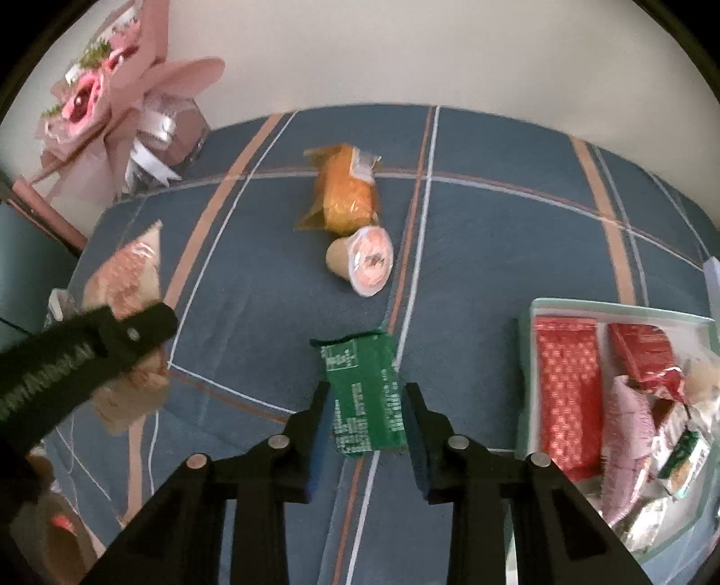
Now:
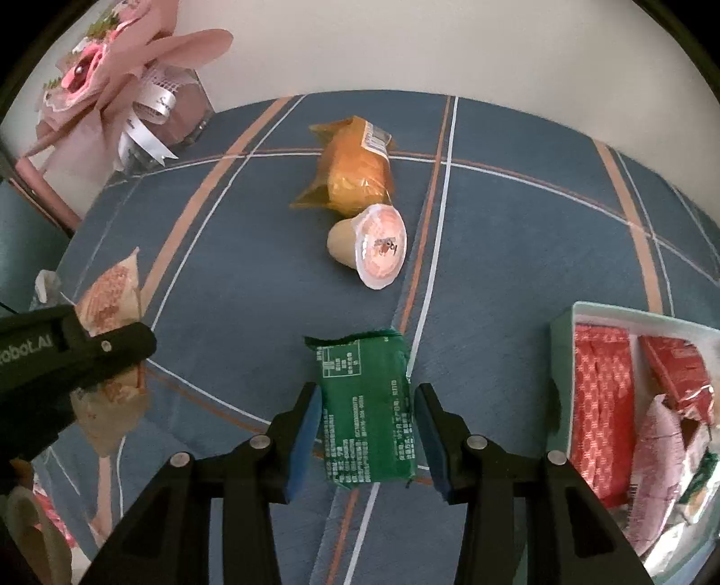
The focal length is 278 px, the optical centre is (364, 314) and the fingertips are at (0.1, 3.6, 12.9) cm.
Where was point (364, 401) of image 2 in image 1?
[361, 387]
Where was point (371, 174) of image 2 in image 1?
[360, 198]
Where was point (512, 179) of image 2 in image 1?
[488, 188]
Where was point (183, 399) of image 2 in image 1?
[211, 398]
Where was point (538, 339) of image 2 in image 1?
[509, 330]
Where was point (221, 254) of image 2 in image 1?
[233, 269]
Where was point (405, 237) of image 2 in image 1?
[391, 250]
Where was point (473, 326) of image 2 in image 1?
[451, 322]
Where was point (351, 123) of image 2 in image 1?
[340, 151]
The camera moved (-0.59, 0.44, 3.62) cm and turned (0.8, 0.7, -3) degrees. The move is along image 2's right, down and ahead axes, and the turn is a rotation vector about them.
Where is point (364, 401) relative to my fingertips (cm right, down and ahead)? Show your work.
Same point in image 1: (361, 387)
Lens distortion: too large to triangulate
Depth ≈ 12.7 cm
Right of the camera = (x − centre x) × depth / focal length = (364 − 364) × 12.7 / 278 = 0.0 cm
Down from the camera = (y − centre y) × depth / focal length = (401 − 314) × 12.7 / 278 = 4.0 cm
Offset = (right, down, depth) − fingertips = (0.0, 4.0, 12.7) − (0.1, 3.6, 12.9) = (-0.1, 0.4, -0.2) cm
Is that point where the fingertips would close? yes
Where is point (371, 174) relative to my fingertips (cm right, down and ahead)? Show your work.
Same point in image 1: (360, 198)
Lens distortion: too large to triangulate
Depth ≈ 16.4 cm
Right of the camera ≈ 0.5 cm
Down from the camera ≈ -9.1 cm
Offset = (right, down, depth) − fingertips = (0.5, -9.1, 16.4) − (0.1, 3.6, 12.9) = (0.4, -12.7, 3.5) cm
Is that point where the fingertips would close? no
